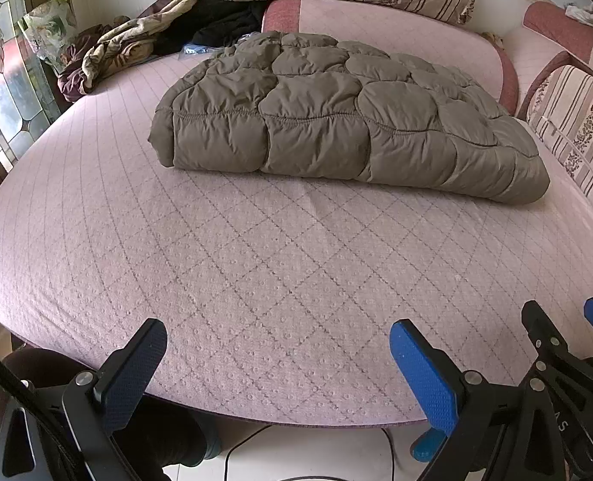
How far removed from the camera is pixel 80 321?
0.182 meters

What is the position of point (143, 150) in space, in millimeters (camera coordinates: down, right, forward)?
(-138, -227, 335)

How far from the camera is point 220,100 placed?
0.245 metres

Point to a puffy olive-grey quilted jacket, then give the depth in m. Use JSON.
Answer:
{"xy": [336, 116], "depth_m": 0.241}

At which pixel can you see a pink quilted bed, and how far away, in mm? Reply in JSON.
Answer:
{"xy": [263, 266], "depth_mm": 232}

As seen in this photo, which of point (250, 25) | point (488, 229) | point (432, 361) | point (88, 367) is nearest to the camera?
point (432, 361)

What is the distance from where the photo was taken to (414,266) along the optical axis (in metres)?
0.238

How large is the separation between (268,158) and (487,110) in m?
0.373

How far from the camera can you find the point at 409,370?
8.7 centimetres

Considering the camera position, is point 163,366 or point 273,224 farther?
point 273,224

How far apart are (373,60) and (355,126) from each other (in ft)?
0.558

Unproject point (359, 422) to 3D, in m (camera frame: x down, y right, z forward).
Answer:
(0.140, 0.051, 0.165)

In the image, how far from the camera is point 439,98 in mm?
275

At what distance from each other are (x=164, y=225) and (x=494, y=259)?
0.373 meters

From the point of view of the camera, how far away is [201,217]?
0.862 feet

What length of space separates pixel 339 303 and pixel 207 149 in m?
0.197

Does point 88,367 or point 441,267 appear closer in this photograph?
point 88,367

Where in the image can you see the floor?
(238,464)

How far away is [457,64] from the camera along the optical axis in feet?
1.758

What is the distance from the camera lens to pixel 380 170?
0.264 metres
